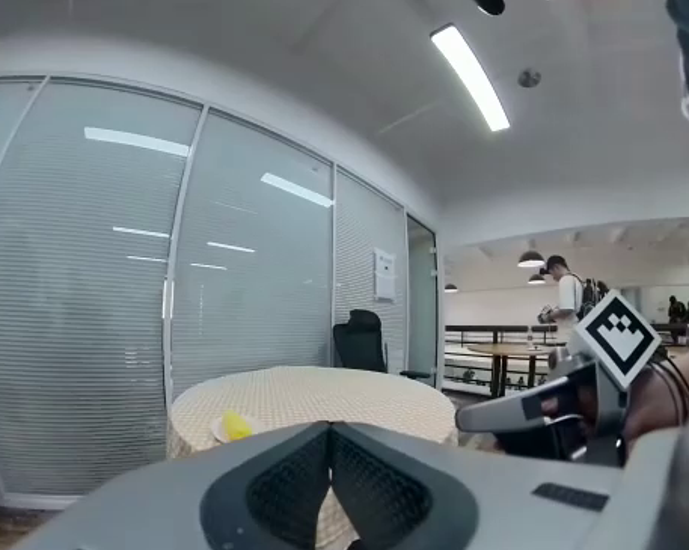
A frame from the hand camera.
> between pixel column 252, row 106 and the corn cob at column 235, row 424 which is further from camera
Pixel column 252, row 106, by depth.
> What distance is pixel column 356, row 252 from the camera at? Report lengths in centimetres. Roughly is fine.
Estimated at 194 centimetres.
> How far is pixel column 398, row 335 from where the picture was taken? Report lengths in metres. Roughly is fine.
I'd say 2.23 metres.
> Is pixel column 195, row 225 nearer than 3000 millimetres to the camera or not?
Yep
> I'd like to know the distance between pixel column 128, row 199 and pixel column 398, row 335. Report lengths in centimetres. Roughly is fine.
roughly 235 centimetres
